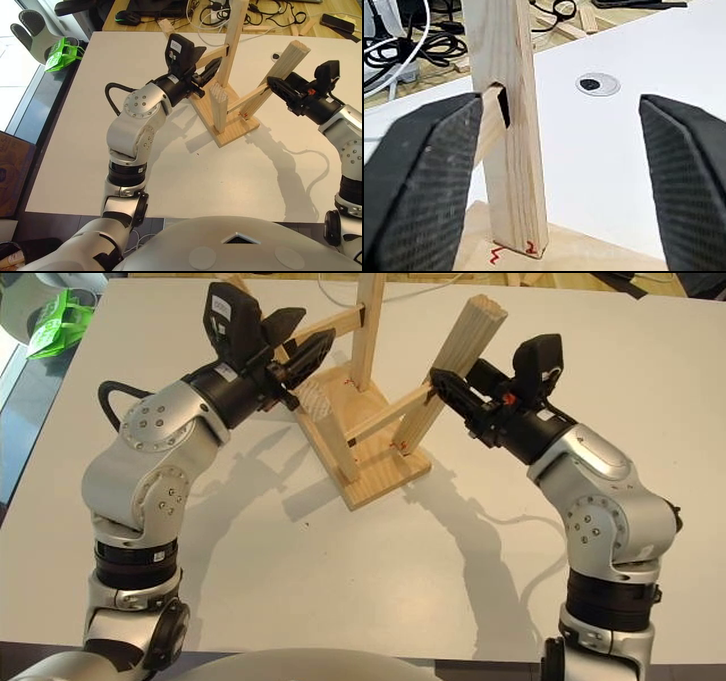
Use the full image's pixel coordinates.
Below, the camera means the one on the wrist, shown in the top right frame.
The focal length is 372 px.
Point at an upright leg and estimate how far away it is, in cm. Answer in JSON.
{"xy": [508, 71], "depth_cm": 17.3}
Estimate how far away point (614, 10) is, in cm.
77.9
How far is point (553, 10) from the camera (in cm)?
74.7
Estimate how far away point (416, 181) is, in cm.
6.3
